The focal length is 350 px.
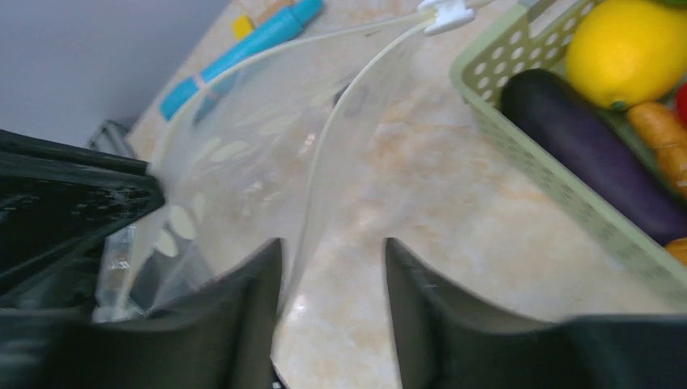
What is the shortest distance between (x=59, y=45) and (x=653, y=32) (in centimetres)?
61.6

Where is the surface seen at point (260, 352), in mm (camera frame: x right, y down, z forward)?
(-24, 44, 99)

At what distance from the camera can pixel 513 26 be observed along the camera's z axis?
0.720 feet

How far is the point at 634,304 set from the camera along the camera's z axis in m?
0.219

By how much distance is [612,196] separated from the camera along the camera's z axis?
0.661 feet

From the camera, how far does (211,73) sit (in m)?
0.411

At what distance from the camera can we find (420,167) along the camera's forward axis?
0.306 metres

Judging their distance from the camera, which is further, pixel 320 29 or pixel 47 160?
pixel 320 29

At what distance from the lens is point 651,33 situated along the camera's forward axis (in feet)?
0.665

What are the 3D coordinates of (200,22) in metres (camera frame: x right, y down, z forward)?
(-0.224, -0.272, 0.542)

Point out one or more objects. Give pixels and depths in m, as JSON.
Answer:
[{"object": "eggplant", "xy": [591, 150], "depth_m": 0.210}]

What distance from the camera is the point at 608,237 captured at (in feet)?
0.667

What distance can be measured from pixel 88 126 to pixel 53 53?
113 millimetres

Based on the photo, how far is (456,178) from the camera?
290 millimetres

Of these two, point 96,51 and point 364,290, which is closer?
point 364,290

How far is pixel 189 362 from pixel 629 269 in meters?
0.270

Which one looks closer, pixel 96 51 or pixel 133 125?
pixel 96 51

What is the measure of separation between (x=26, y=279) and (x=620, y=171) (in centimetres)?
28.3
